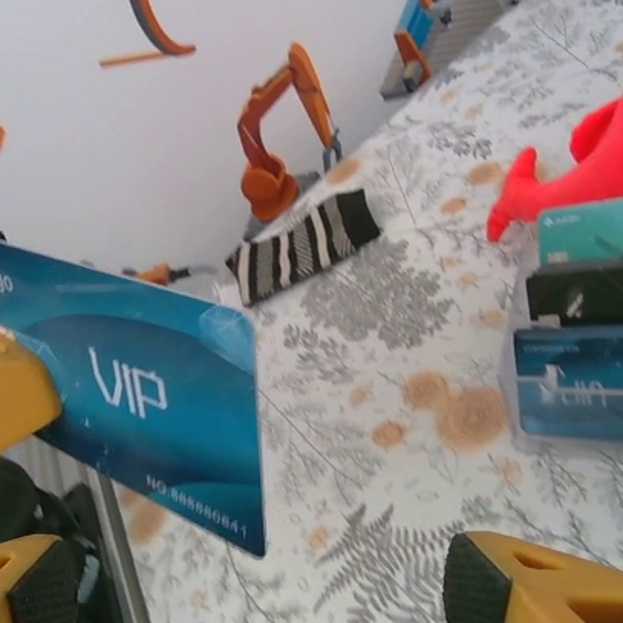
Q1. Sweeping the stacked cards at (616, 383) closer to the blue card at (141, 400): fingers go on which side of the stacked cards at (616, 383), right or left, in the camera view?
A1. Right

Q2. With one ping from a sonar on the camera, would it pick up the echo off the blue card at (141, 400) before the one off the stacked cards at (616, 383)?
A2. Yes

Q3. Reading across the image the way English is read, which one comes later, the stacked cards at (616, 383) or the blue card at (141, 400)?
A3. The stacked cards

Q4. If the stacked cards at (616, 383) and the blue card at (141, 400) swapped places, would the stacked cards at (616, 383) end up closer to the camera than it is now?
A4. Yes

